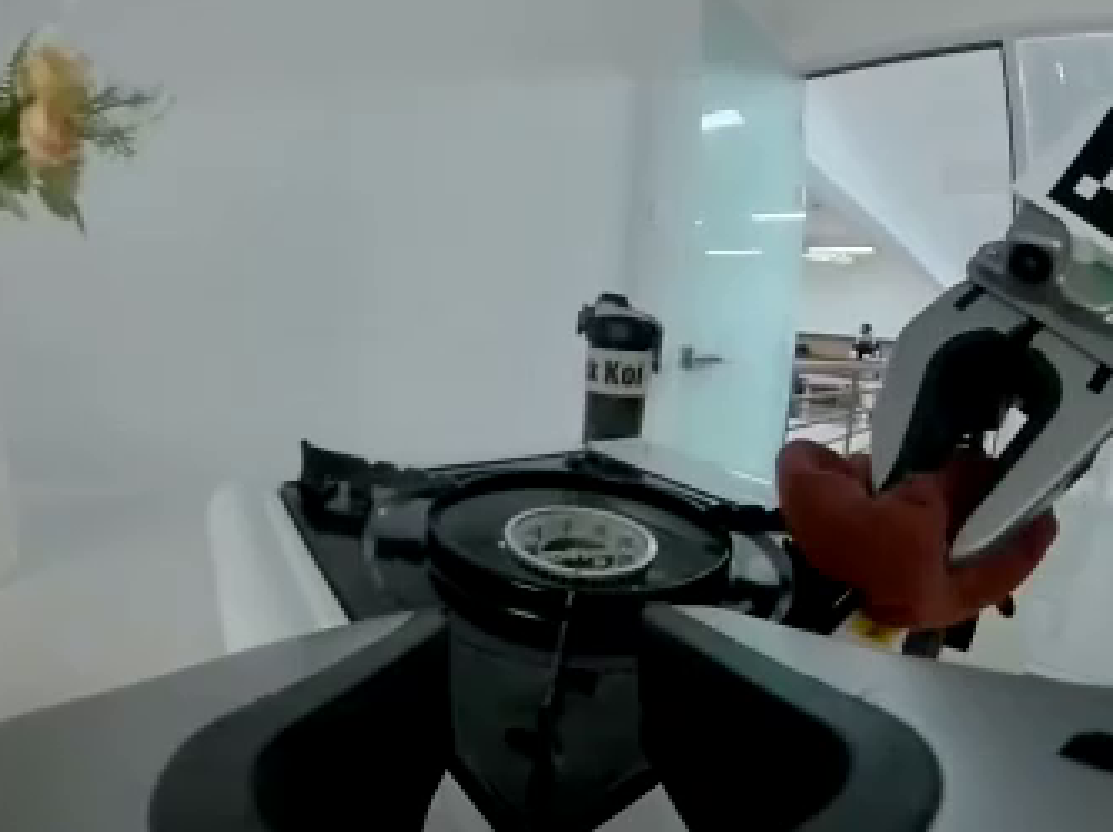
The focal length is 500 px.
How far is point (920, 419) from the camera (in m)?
0.186
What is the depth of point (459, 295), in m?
1.141
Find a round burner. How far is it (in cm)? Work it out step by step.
Location: (586, 546)
Opposite edges: (502, 535), (658, 554)
Size in pixels = sqrt((658 - 502)^2 + (554 - 535)^2) = 157 px
Real size: about 6.8 cm
Distance = focal length * real size / size in pixels = 500 * 6.8 / 157 = 21.7 cm
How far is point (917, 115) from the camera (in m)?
2.126
